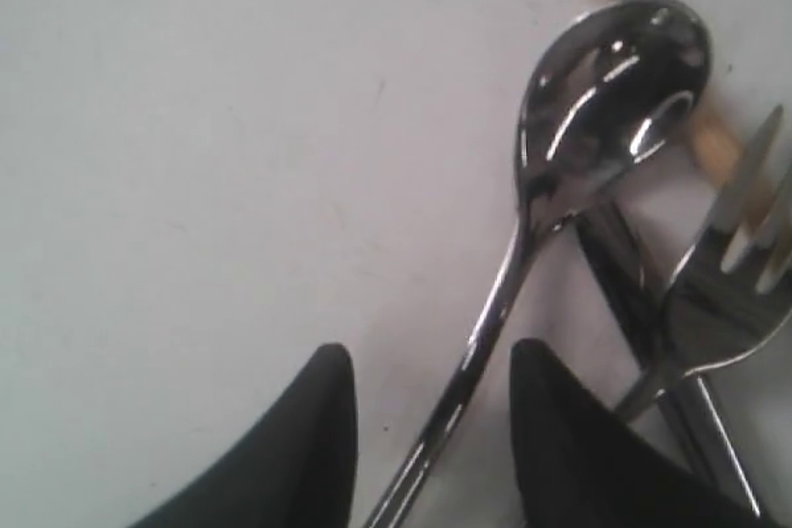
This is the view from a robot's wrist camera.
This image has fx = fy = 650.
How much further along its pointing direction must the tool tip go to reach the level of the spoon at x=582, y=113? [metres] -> 0.031 m in the pointing direction.
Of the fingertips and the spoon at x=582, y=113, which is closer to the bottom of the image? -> The fingertips are closer to the bottom edge than the spoon at x=582, y=113.
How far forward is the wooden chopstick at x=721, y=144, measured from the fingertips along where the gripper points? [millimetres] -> 33 mm more.
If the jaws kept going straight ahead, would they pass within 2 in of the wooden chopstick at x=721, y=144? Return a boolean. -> False
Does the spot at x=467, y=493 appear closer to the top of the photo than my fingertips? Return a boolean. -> False.
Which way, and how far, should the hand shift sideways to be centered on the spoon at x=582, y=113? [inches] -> Best guess: 1.3 in to the right.
